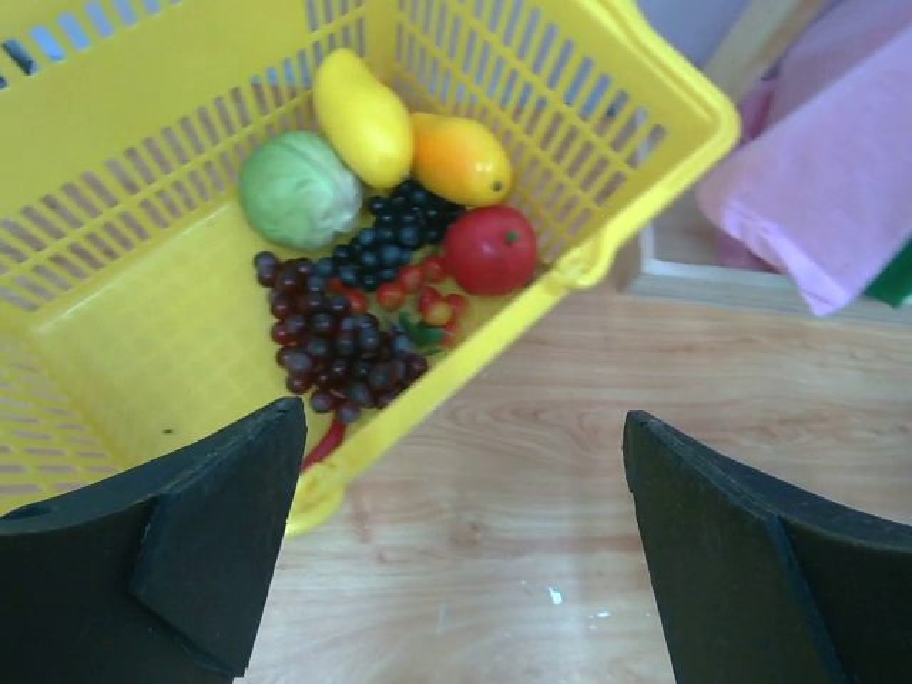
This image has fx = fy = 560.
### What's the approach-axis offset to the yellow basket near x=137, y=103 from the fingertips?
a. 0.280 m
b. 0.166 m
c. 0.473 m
a

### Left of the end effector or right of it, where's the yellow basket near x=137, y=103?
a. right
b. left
b

